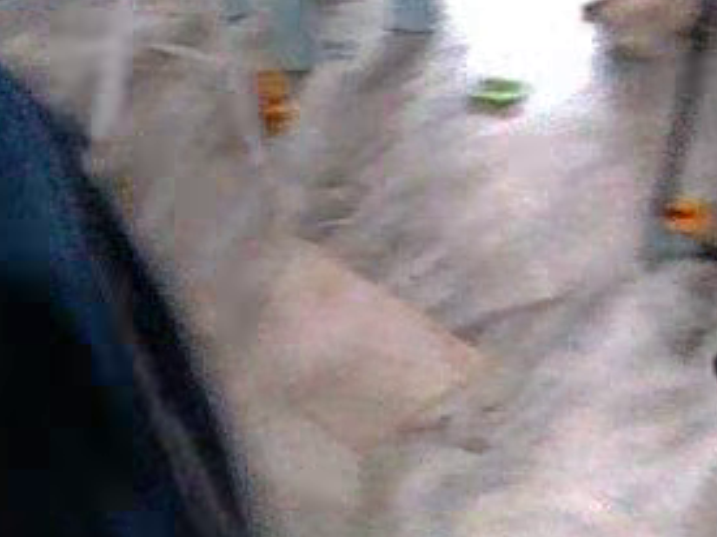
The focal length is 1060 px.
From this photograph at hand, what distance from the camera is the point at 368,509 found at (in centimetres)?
98.9

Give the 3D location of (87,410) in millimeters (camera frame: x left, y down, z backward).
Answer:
(24, 13, -94)

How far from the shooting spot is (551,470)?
3.338ft

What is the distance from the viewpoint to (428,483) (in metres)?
1.007

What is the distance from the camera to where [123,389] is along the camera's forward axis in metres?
0.095

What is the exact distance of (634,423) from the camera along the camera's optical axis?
3.461 feet

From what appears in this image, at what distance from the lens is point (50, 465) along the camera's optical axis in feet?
0.297

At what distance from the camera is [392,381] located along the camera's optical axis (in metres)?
1.106

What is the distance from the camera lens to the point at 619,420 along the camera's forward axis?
3.472 ft

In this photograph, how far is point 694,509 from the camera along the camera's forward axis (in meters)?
0.979
